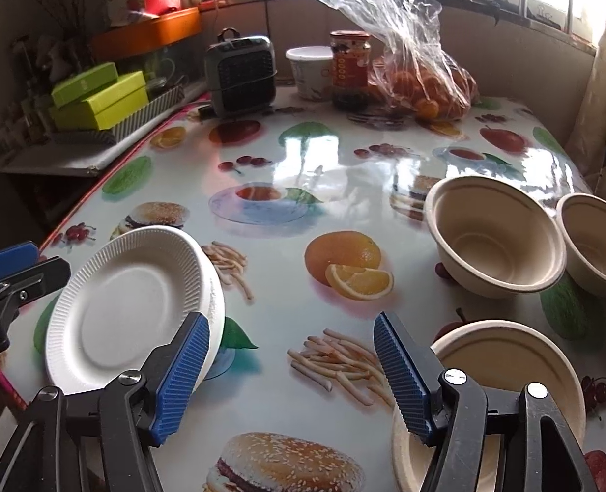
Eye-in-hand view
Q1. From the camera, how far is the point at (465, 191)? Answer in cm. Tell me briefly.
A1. About 24.4 cm.

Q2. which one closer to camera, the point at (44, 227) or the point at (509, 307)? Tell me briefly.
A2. The closer one is the point at (509, 307).

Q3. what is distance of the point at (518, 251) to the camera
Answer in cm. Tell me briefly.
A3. It's 22.6 cm away.

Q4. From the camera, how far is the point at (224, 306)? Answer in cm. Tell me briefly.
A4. About 22.9 cm from the camera.

